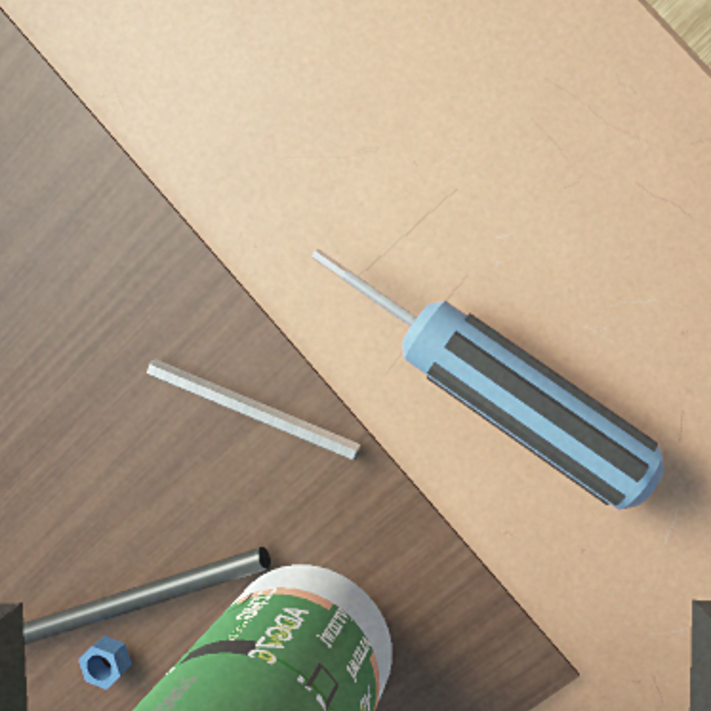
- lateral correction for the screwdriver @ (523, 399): right
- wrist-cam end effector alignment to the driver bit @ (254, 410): 0.037 metres left, 0.028 metres up
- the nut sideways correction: 0.094 metres left
